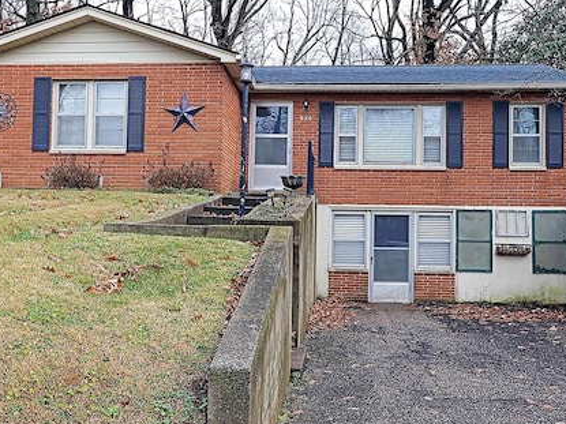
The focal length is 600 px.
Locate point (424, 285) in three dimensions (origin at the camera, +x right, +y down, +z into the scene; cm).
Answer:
(299, 156, 1280)

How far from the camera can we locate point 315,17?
2891 cm

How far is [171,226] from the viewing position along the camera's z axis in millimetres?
6649

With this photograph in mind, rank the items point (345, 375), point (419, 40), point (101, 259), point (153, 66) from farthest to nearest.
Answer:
point (419, 40)
point (153, 66)
point (345, 375)
point (101, 259)

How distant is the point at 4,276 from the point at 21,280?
186 millimetres

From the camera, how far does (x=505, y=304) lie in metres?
12.6

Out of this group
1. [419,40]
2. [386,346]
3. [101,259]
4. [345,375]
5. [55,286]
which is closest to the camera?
[55,286]

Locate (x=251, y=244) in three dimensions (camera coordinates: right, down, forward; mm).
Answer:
(-320, 333, 6125)

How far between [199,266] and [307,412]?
160 centimetres

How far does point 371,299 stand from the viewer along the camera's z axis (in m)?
12.8

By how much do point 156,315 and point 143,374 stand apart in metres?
0.80

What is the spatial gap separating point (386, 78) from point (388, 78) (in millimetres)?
33

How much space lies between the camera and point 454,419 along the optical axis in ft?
17.1

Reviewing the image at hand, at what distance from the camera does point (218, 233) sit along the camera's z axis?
6.48 metres

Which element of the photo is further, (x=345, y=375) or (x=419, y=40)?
(x=419, y=40)

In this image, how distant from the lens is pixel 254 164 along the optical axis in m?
13.3

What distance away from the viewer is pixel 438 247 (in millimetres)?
12897

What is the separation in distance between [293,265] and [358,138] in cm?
701

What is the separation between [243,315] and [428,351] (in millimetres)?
4813

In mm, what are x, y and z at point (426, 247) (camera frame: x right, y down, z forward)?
(3045, 756, 12915)

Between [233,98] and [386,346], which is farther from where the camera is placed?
[233,98]

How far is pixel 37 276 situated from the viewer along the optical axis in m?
4.73
